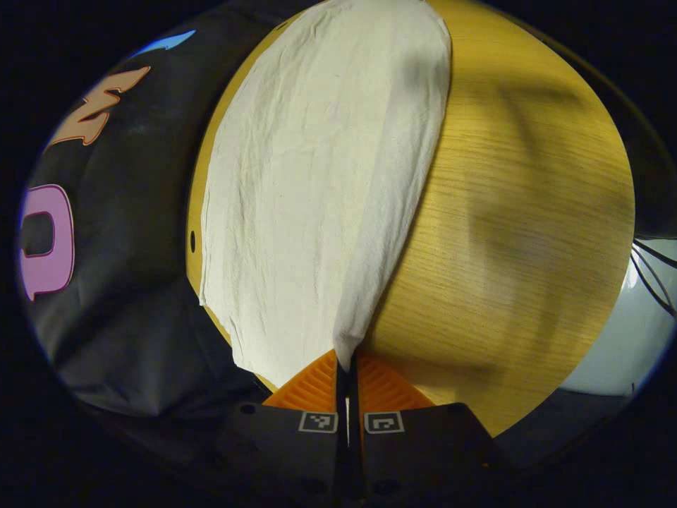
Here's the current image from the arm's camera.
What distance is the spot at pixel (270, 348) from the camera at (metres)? 0.200 metres
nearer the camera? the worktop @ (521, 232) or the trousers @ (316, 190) The worktop
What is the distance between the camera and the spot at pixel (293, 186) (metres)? 0.159 metres
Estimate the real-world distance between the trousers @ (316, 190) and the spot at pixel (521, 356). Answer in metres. 0.159 metres
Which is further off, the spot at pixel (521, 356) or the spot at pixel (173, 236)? The spot at pixel (173, 236)
